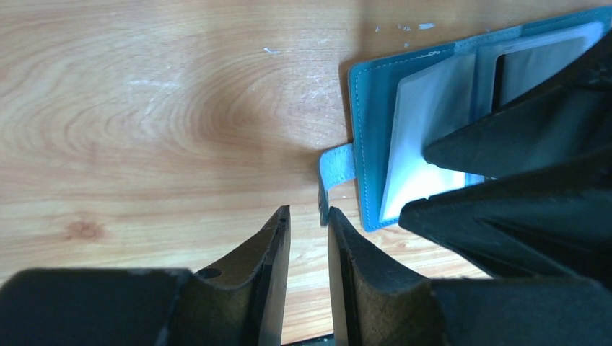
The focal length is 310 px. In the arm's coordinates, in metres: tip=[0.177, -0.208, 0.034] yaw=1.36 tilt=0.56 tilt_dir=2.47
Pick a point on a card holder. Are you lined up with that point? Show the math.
Card holder: pixel (358, 160)
Spot straight below the gripper: (295, 188)
Error right in the picture ≈ 0.035 m
Error up in the picture ≈ 0.016 m
Picture right, in the arm's axes = (cos(yaw), sin(yaw)) = (cos(1.36), sin(1.36)) = (0.209, 0.978)
Picture up, in the arm's axes = (-sin(yaw), cos(yaw)) = (-0.978, 0.209)
Move = error right × picture right + error up × picture up = 0.035 × (0.209, 0.978) + 0.016 × (-0.978, 0.209) = (-0.008, 0.038) m
Target = tip + move = (0.177, -0.208) + (-0.008, 0.038) = (0.169, -0.170) m
Distance to move = √((-0.008)² + 0.038²) = 0.039 m
Lined up (within 0.02 m)? 0.039 ≥ 0.02, so no
